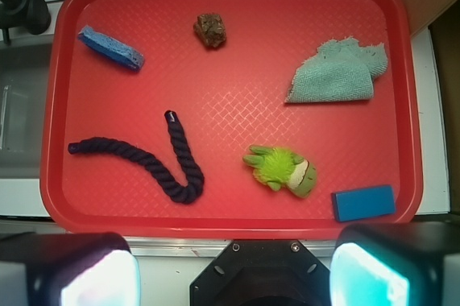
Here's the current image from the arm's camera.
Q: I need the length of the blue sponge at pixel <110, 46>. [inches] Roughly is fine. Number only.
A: 3
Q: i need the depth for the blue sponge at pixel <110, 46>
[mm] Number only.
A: 302
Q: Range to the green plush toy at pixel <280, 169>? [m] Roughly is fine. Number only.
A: 0.29
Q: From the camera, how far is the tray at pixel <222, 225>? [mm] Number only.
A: 293
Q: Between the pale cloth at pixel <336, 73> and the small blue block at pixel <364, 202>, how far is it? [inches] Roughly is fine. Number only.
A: 6
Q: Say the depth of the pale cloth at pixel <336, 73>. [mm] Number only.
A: 295
